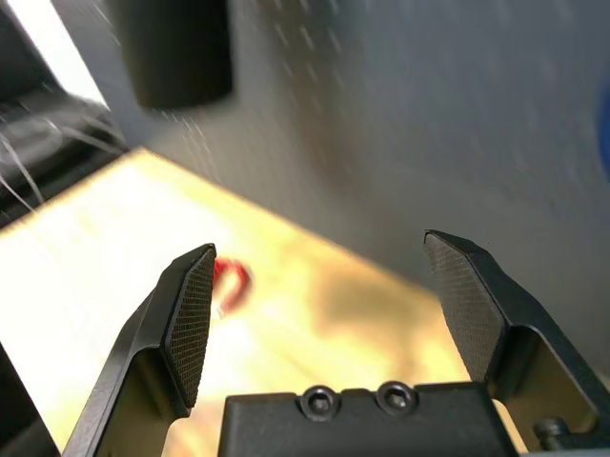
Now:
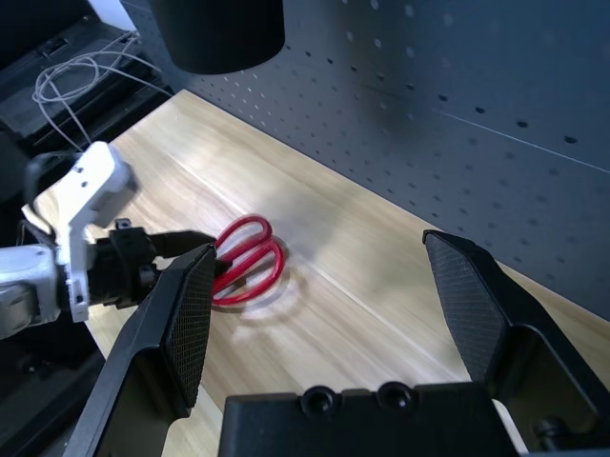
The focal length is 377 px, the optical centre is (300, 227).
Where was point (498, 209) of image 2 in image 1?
hidden
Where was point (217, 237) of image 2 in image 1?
hidden
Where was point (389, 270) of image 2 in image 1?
[339, 311]
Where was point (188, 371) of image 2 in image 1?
on the gripper
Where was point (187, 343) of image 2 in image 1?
on the gripper
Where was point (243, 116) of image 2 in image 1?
[200, 173]
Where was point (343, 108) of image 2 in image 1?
[291, 160]
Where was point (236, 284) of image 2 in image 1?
hidden
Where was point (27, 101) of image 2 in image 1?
out of view
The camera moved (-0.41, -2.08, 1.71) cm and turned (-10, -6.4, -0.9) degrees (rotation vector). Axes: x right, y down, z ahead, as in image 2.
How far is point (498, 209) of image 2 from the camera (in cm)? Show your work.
Same point in image 1: hidden, so can't triangulate
Estimated depth ~ 26.4 cm
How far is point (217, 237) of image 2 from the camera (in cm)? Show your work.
Same point in image 1: hidden, so can't triangulate
Estimated depth ~ 38.8 cm
